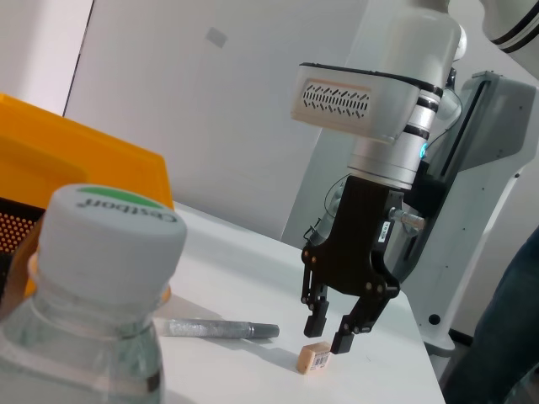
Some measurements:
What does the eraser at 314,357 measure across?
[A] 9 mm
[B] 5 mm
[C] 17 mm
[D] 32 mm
D
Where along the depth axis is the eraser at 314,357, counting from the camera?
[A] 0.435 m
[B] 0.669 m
A
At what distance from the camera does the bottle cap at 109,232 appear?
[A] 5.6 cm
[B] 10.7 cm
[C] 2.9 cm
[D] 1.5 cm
B
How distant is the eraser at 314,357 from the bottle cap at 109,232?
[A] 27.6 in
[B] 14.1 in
B
